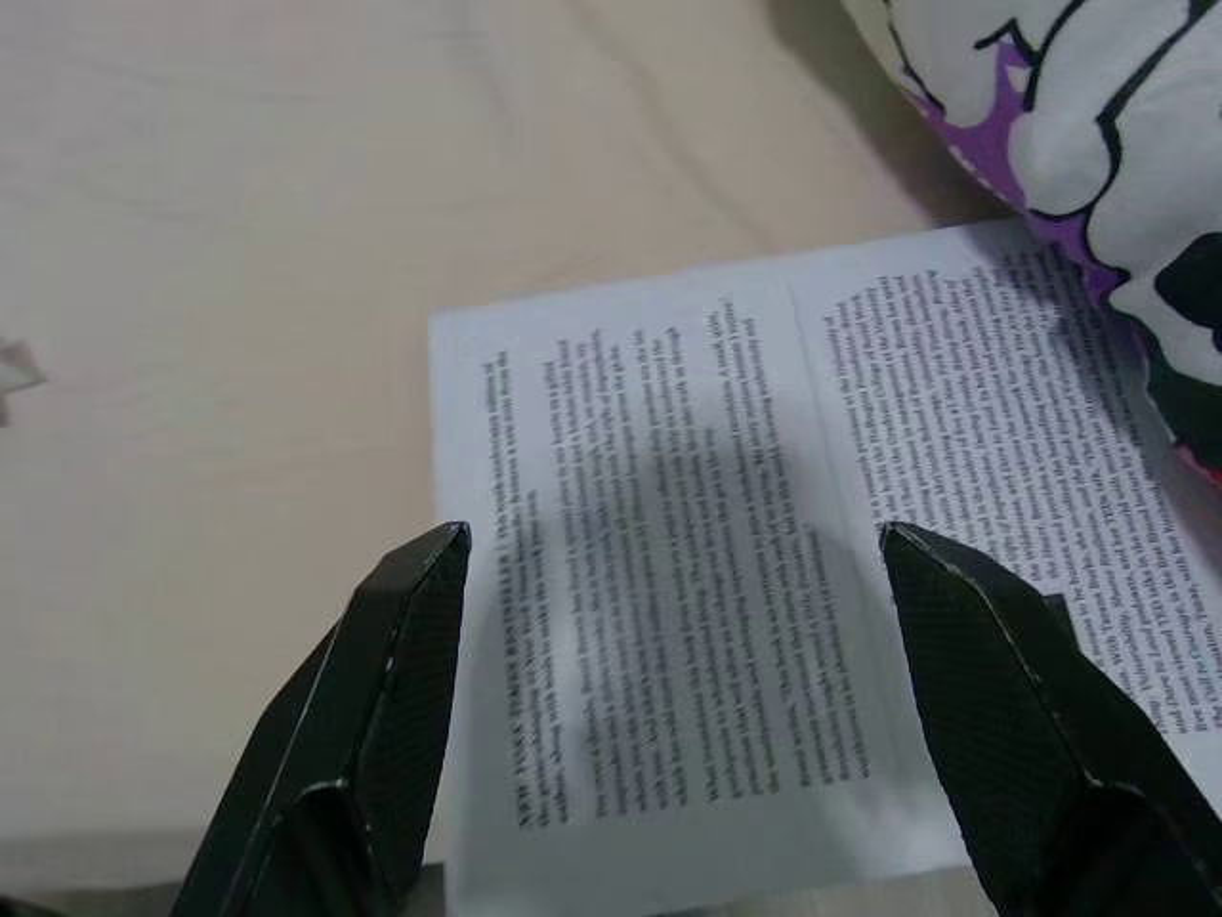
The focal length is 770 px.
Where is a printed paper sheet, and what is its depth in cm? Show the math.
Pixel: (764, 612)
Edge pixels: (765, 260), (860, 880)
Size in pixels = √((860 − 765)² + (880 − 260)²) = 627 px
True size ≈ 13.6 cm
Depth = focal length × true size ÷ size in pixels = 770 × 13.6 ÷ 627 = 16.7 cm
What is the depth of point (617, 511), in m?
0.17
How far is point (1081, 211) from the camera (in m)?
0.16
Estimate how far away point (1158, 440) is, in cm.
16.5
